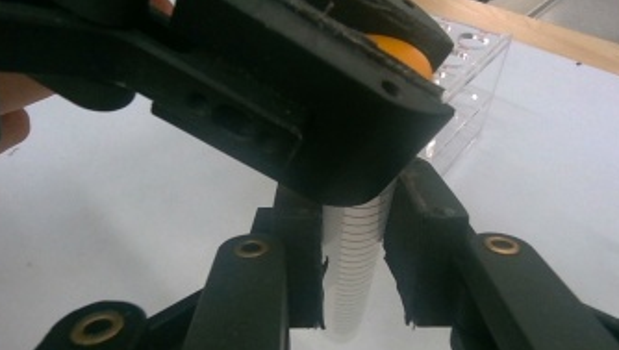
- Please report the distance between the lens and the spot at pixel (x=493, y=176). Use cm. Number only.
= 25.0
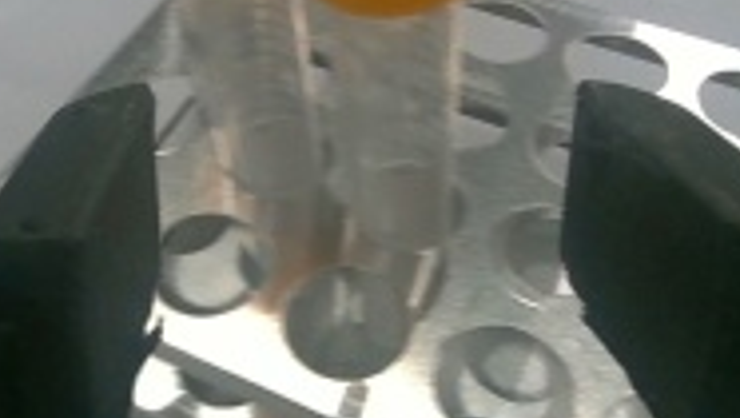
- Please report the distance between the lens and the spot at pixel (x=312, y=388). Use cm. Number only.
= 12.1
